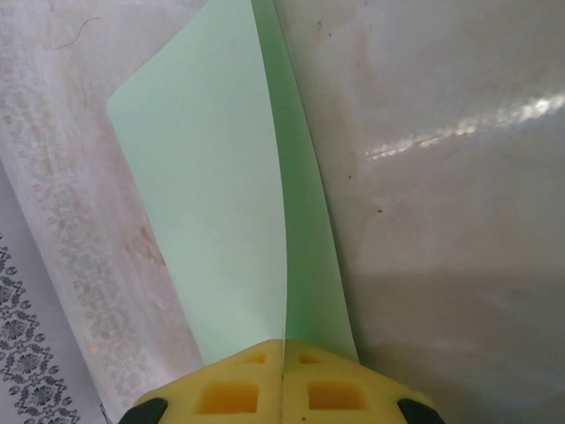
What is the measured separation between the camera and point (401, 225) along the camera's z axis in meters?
0.067

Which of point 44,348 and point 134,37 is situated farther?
point 44,348

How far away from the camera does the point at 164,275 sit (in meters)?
0.169

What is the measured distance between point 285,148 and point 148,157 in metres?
0.073

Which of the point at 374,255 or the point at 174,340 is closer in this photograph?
the point at 374,255

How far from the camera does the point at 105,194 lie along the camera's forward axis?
19.8cm

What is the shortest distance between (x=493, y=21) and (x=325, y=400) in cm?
6.8

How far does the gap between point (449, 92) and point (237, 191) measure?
0.060m

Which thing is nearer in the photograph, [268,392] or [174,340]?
[268,392]

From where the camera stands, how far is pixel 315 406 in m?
0.070

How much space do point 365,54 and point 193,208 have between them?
7.6 cm

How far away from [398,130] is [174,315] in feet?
0.487

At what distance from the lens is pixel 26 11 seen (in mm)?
199

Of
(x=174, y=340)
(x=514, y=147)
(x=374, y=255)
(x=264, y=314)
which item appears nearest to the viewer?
(x=514, y=147)

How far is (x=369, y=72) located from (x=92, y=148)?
6.68 inches

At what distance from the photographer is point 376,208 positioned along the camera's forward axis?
0.070 m

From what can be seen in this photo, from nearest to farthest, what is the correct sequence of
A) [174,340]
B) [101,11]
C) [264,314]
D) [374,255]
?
[374,255], [264,314], [101,11], [174,340]

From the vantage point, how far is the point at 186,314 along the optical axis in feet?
0.504

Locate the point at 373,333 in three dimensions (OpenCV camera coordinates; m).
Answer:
(0.020, 0.027, 0.080)

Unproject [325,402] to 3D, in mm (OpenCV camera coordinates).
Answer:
(8, 37, 71)

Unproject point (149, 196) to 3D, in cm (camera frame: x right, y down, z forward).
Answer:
(-5.2, -0.6, 14.3)

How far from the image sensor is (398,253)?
2.73 inches

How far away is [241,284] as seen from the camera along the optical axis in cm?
11.3
